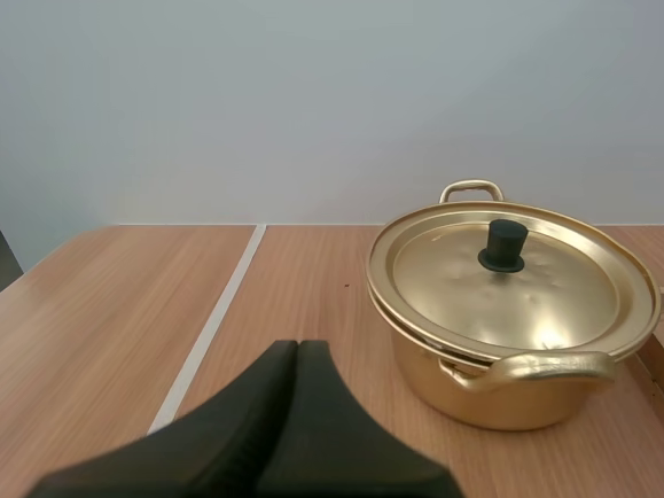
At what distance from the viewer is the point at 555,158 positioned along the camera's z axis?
43.9 centimetres

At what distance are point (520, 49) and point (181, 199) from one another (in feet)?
1.244

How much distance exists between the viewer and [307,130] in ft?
1.487

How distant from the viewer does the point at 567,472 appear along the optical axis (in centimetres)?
23.4

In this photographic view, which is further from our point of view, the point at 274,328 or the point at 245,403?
the point at 274,328

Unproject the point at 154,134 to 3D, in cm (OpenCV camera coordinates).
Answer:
(-18.6, -12.0, 47.2)

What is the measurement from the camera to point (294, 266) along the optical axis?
0.433 metres

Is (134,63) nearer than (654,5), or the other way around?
(654,5)

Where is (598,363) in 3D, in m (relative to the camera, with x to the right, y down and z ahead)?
(0.109, 0.047, 0.178)

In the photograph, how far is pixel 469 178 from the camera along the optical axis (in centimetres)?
46.0

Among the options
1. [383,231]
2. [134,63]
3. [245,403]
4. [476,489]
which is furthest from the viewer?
[134,63]

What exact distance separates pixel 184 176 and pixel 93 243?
0.124m

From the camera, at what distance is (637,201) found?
17.72 inches

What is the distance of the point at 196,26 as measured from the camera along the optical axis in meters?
0.412

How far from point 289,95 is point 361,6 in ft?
0.344

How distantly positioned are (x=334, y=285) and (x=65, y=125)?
13.20 inches

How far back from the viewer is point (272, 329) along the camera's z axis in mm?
352

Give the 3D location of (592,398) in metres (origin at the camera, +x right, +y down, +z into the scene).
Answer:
(0.164, 0.095, 0.274)

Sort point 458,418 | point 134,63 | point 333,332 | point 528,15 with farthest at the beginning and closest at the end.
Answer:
point 134,63, point 528,15, point 333,332, point 458,418

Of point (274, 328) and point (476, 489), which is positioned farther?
point (274, 328)

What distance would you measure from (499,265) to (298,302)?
6.99 inches

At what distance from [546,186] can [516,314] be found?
0.270 m

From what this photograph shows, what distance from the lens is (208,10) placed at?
40.3 centimetres
